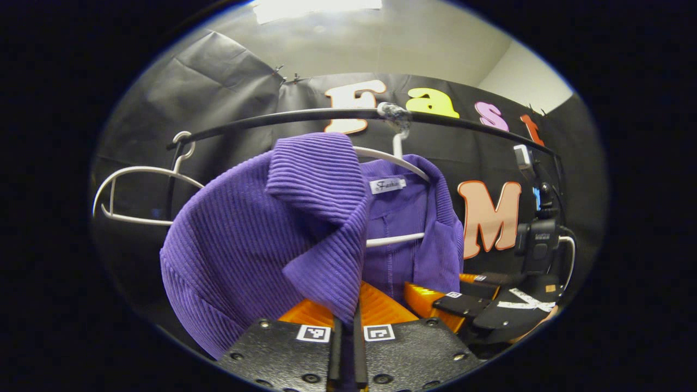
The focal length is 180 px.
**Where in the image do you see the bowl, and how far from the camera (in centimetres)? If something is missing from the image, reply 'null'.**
null

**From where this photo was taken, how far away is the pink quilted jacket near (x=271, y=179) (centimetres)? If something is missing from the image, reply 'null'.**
null

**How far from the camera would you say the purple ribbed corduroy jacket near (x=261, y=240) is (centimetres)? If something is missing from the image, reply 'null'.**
I'd say 9.2 centimeters.

